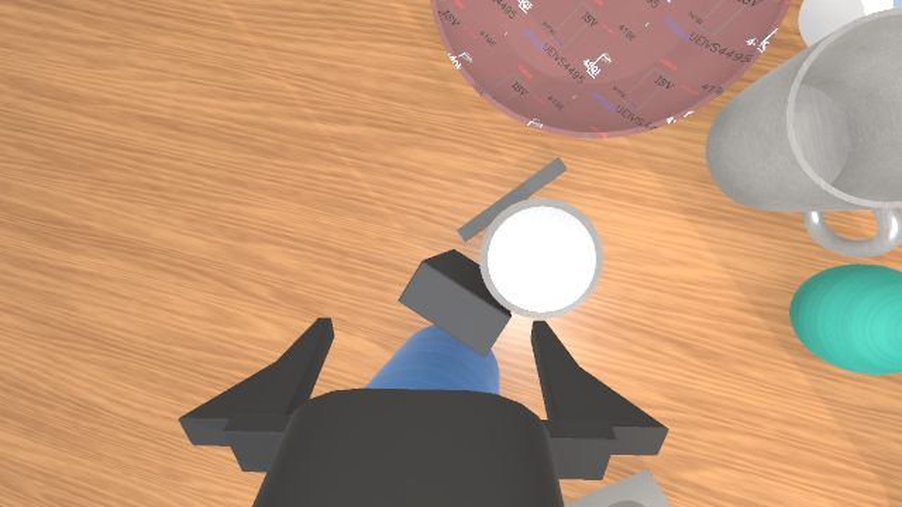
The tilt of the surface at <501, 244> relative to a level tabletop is 0 deg.
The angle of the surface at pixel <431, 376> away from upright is 0 deg.
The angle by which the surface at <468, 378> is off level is 90 deg.
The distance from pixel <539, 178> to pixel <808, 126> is 0.18 m.
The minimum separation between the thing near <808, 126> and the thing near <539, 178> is 0.10 m.
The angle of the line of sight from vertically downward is 9 deg.
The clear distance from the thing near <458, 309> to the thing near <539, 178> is 0.01 m.
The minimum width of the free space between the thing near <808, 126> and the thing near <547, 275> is 0.11 m.
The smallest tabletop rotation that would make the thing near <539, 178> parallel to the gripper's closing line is 36 deg.
